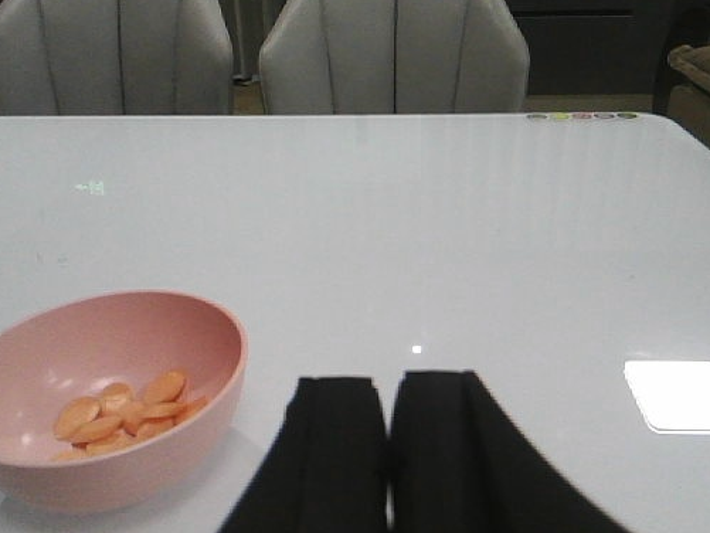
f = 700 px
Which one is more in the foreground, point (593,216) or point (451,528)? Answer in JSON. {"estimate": "point (451,528)"}
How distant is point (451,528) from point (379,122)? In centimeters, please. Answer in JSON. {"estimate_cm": 79.6}
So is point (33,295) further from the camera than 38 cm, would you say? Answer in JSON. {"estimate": true}
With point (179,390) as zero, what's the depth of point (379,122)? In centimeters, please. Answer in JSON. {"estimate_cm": 47.6}
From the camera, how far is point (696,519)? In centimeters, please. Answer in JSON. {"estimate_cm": 31.3}
